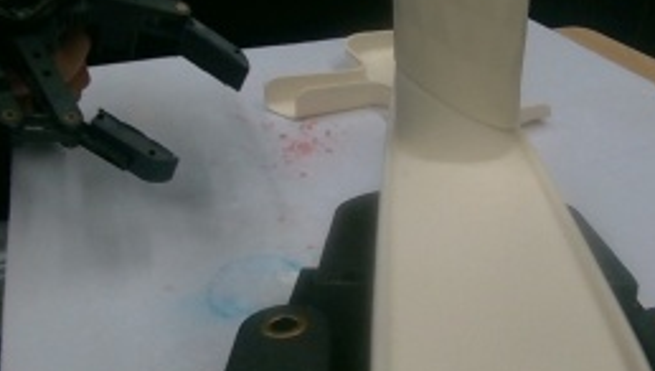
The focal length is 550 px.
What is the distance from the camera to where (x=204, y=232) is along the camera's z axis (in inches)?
11.84

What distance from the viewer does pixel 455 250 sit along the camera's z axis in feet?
0.27

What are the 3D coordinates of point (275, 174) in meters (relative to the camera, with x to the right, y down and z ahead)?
(-0.030, -0.007, 0.346)

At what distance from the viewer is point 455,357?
0.216 ft

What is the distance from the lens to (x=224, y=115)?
16.12 inches

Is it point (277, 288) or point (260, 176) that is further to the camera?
point (260, 176)

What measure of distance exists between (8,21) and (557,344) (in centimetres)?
27.5

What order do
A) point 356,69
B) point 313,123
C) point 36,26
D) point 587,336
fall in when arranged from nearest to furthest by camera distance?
point 587,336 < point 36,26 < point 313,123 < point 356,69

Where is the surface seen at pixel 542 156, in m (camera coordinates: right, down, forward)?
(0.144, -0.020, 0.358)

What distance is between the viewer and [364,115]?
408 mm

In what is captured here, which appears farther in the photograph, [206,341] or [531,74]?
[531,74]

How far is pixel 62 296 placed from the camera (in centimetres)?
26.6

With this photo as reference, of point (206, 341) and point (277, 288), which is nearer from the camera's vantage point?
point (206, 341)

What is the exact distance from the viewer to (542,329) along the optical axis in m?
0.07

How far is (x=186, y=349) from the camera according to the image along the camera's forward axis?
23.6 centimetres

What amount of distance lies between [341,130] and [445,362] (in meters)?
0.33

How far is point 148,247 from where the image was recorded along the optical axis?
0.29 m

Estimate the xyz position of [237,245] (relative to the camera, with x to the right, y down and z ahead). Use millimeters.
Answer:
(-45, 31, 291)

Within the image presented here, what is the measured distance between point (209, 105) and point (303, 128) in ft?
0.25

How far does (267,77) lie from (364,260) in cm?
39.3

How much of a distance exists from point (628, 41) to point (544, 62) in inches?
42.19

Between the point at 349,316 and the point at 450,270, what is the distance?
16 mm

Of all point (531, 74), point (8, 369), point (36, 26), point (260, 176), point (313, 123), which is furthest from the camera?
point (531, 74)
